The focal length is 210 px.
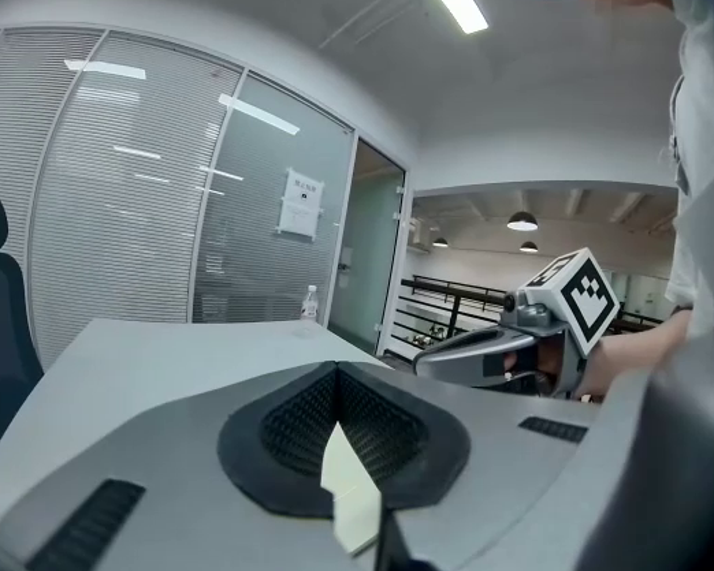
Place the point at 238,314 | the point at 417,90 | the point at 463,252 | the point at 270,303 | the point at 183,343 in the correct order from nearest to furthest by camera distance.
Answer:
the point at 183,343, the point at 238,314, the point at 270,303, the point at 417,90, the point at 463,252

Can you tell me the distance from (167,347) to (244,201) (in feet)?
3.288

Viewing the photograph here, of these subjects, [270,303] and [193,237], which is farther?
[270,303]

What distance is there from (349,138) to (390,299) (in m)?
1.779

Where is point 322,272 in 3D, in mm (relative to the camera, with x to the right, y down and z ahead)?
(-289, -106, 1688)

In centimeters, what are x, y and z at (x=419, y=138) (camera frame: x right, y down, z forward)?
(87.0, -193.2, 230.5)

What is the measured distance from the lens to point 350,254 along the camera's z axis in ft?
6.865

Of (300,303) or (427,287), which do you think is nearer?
(300,303)

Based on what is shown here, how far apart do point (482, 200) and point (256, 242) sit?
397.5cm

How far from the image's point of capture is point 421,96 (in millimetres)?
2122

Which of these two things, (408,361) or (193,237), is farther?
(408,361)

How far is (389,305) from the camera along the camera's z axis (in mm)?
2441

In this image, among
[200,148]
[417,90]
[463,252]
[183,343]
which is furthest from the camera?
[463,252]

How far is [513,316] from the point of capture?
0.651ft

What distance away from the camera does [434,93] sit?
200.8 centimetres

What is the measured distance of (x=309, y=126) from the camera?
51.80 inches

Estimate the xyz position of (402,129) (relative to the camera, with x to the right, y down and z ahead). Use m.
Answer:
(0.590, -1.862, 2.053)

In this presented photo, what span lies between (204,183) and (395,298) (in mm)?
2168

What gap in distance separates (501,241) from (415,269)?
2.486 metres

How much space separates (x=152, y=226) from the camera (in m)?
0.795

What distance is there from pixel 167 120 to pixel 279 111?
77.9 centimetres

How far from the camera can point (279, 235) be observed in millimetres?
1366

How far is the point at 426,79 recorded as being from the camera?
5.865 ft
